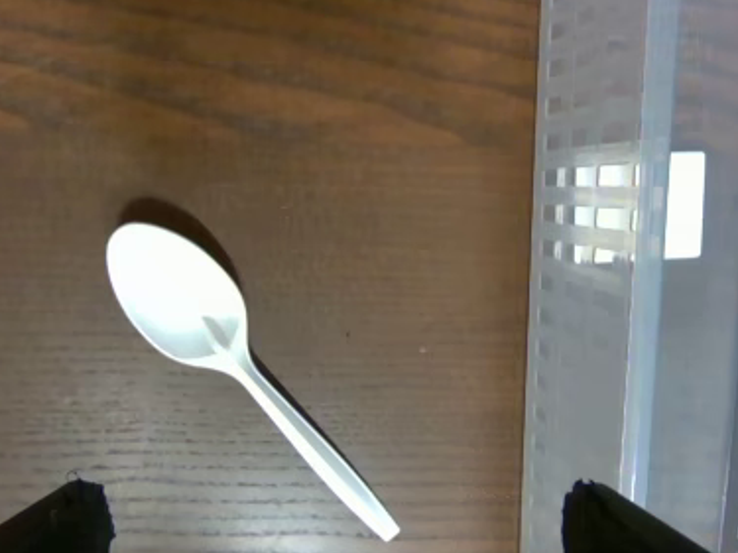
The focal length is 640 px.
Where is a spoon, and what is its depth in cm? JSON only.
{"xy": [178, 292], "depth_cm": 23.5}
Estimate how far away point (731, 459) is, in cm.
29.8
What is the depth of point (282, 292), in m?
0.25
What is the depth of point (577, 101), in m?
0.22
